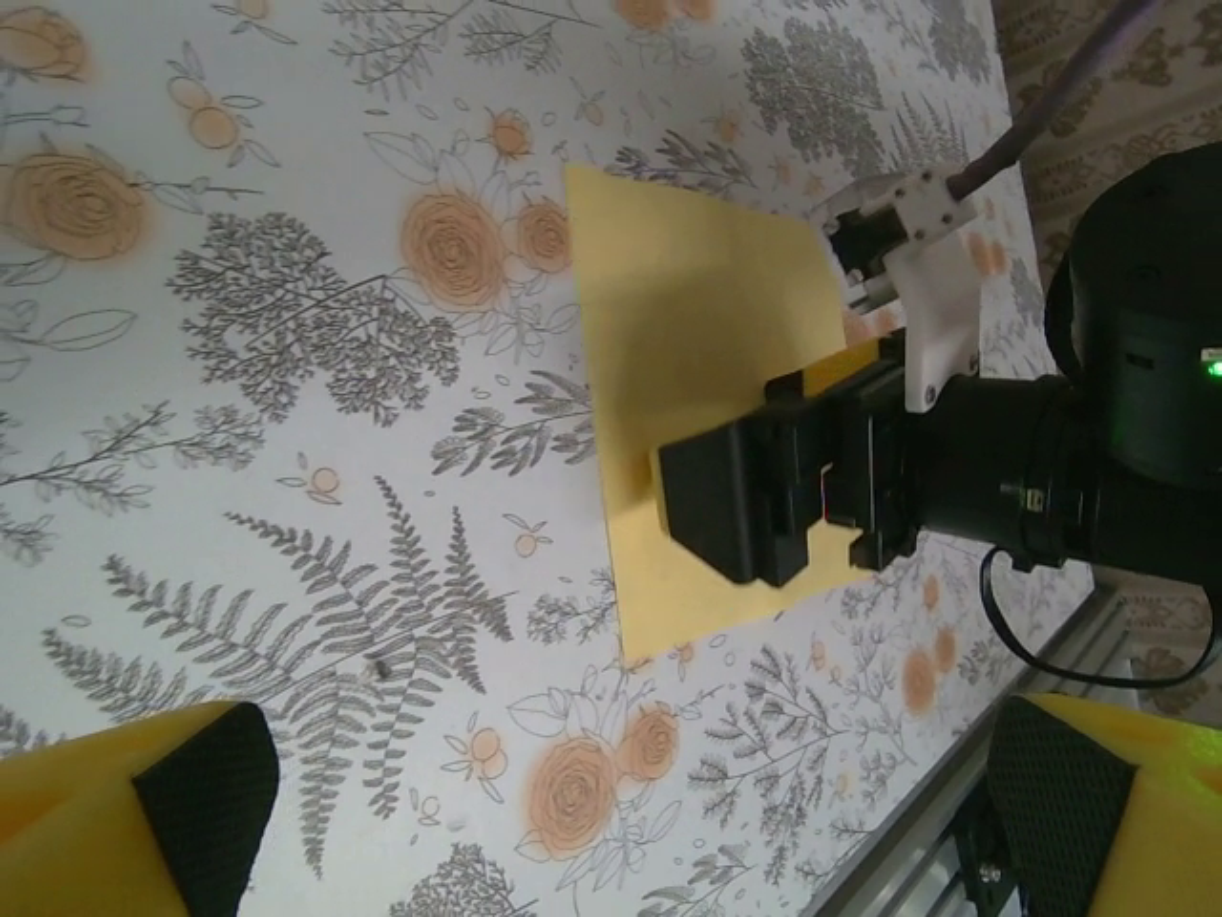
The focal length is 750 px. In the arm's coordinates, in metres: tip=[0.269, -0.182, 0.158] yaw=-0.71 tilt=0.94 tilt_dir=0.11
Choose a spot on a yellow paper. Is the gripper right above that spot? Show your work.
Yellow paper: at (711, 297)
Going straight down, the gripper lands at: (263, 662)
Gap right in the image ≈ 0.184 m
Gap up in the image ≈ 0.151 m
Image right, in the arm's axes = (cos(yaw), sin(yaw)) = (cos(-0.71), sin(-0.71)) = (0.758, -0.652)
Image up, in the arm's axes = (-sin(yaw), cos(yaw)) = (0.652, 0.758)
Move = gap right * image right + gap up * image up = 0.184 * (0.758, -0.652) + 0.151 * (0.652, 0.758) = (0.238, -0.006) m
New position = tip + move = (0.269, -0.182) + (0.238, -0.006) = (0.507, -0.188) m
Length of the move = sqrt(0.238^2 + (-0.006)^2) = 0.238 m
Lined up (within 0.02 m)? 0.238 >= 0.02, so no
